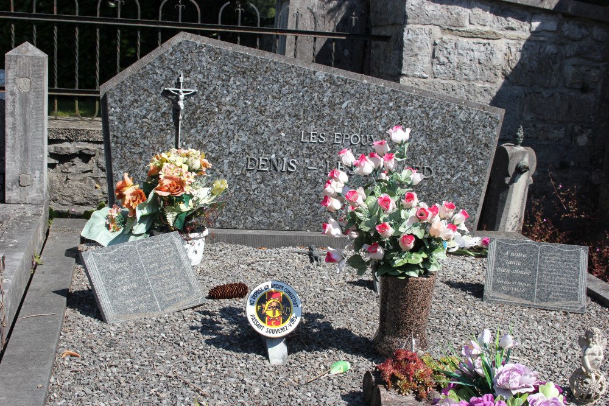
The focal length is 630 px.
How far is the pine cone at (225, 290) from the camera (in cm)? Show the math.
Opposite edges: (208, 292), (248, 289)
Physical size ≈ 23.1 cm
Size in the image = √((248 − 208)² + (292 − 289)²) = 40 px
Distance from the camera = focal length × physical size / size in the image = 630 × 23.1 / 40 = 363.8 cm
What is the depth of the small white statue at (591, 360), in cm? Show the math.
Opposite edges: (588, 328), (588, 403)
Physical size ≈ 32.4 cm
Size in the image = 403 − 328 = 75 px
Distance from the camera = focal length × physical size / size in the image = 630 × 32.4 / 75 = 272.2 cm
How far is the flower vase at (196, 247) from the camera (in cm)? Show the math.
Opposite edges: (195, 232), (195, 265)
Physical size ≈ 21.6 cm
Size in the image = 265 − 232 = 33 px
Distance from the camera = focal length × physical size / size in the image = 630 × 21.6 / 33 = 412.4 cm
